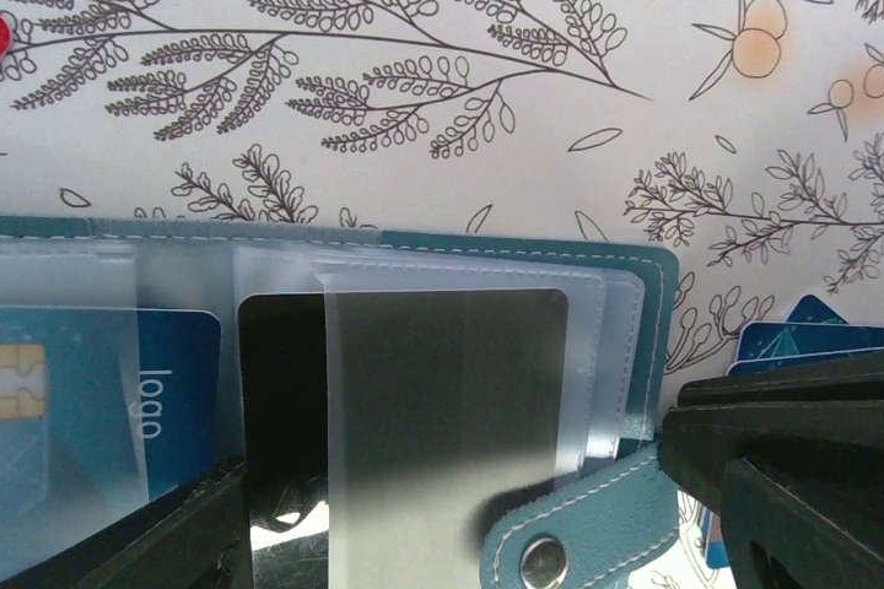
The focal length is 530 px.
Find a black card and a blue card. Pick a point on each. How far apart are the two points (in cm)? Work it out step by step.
Black card: pixel (283, 381), depth ~ 8.5 cm
Blue card: pixel (174, 381), depth ~ 8.2 cm
Offset across the image ~ 1.6 cm
Depth offset = 8.5 - 8.2 = 0.3 cm
Distance = sqrt(offset across the image**2 + depth offset**2) = sqrt(1.6**2 + 0.3**2) = 1.6 cm
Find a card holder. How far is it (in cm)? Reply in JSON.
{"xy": [653, 276], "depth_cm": 10.4}
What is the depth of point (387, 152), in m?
0.092
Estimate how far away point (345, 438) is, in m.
0.089
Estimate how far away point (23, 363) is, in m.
0.075
